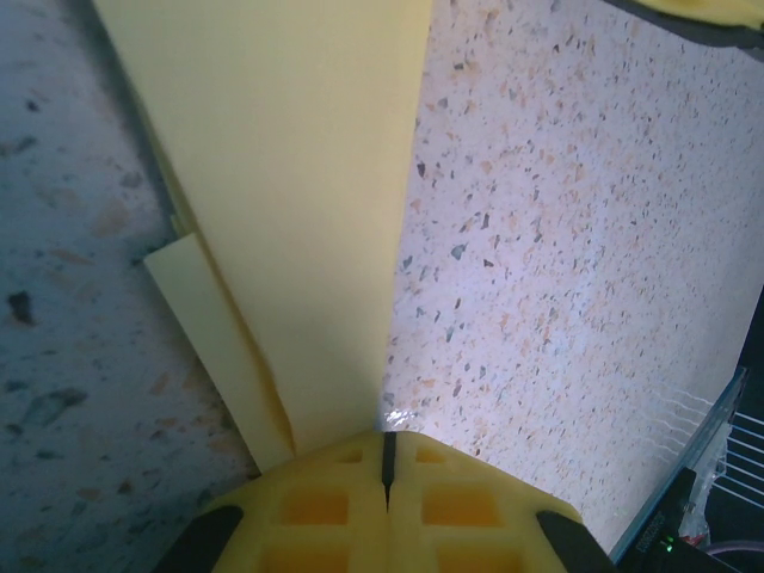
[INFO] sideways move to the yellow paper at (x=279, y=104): Left by 1.4 centimetres
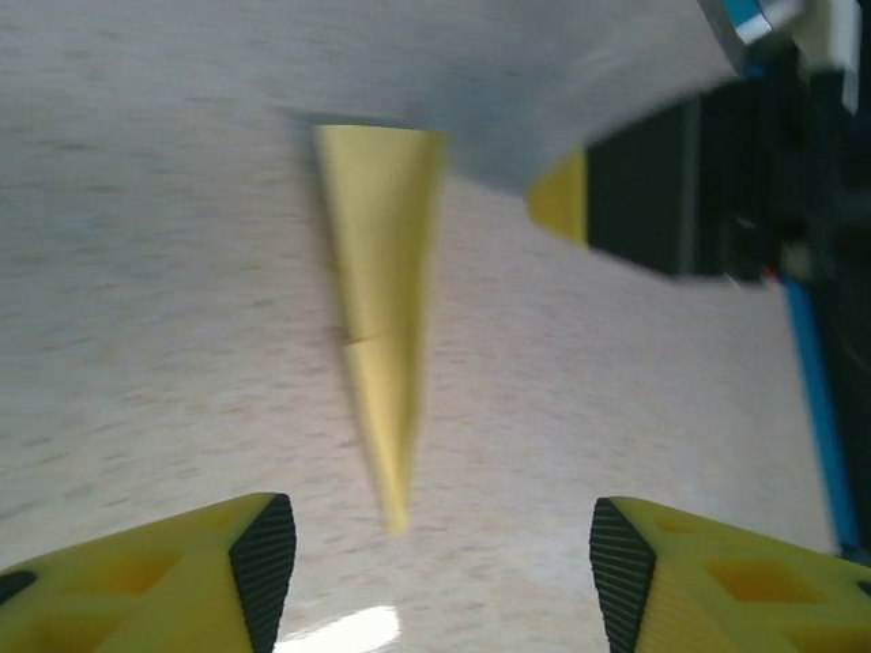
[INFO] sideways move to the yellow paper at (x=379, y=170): Left by 3.3 centimetres
